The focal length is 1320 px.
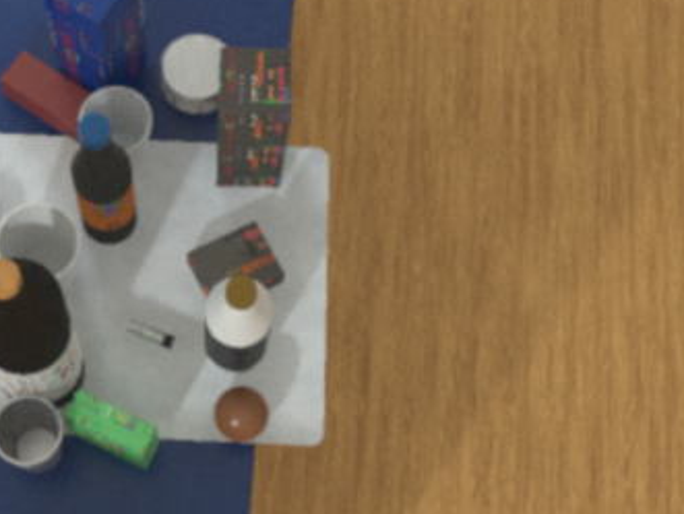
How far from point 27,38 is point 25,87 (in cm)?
9.2

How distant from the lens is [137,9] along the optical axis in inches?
53.53

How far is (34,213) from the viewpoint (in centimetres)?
132.9

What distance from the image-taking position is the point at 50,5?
130.2 cm

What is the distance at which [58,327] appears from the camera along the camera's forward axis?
3.722 ft

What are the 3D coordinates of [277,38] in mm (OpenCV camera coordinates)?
(-74, -249, 1508)

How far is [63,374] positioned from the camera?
1.244m

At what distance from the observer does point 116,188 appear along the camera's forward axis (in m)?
1.274

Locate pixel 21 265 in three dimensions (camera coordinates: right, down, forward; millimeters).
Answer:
(-275, 7, 1112)

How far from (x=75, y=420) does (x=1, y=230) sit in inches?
8.29

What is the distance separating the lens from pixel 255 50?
1.294 meters

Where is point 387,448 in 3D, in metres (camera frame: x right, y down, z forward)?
(0.075, 0.320, 2.202)

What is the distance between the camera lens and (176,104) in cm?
145.2

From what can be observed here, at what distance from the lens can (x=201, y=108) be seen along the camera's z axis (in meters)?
1.449
